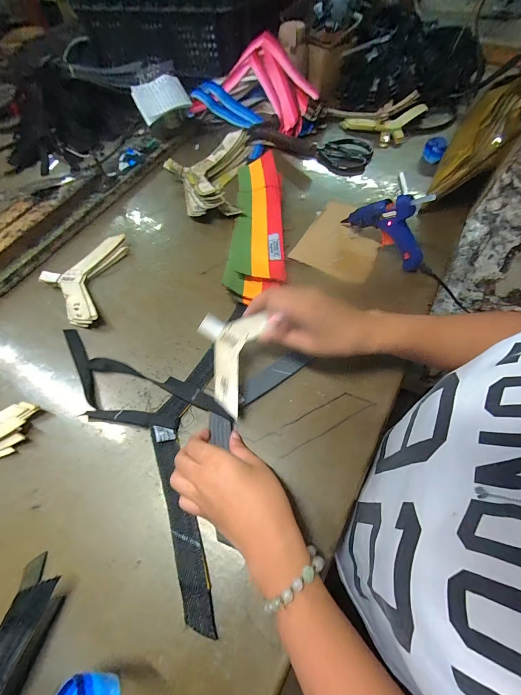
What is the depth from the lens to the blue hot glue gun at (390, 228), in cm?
44.4
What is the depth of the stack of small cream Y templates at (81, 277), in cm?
46.6
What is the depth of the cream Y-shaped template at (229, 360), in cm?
33.9
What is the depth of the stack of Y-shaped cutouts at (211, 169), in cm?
57.5
